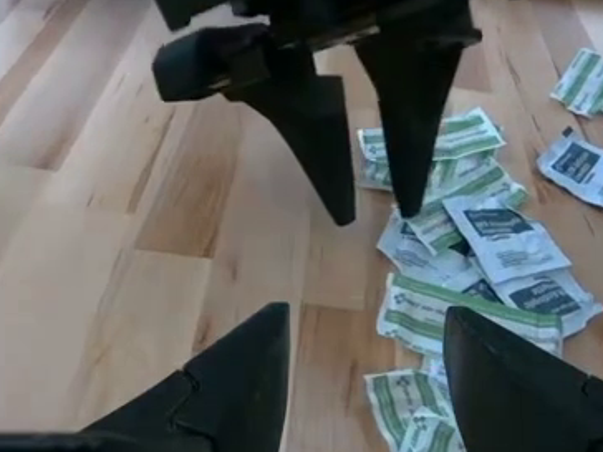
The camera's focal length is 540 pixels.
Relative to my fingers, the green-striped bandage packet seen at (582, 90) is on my right.
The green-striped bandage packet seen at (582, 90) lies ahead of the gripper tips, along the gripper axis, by 31.4 centimeters.
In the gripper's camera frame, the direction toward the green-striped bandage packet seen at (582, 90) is up.
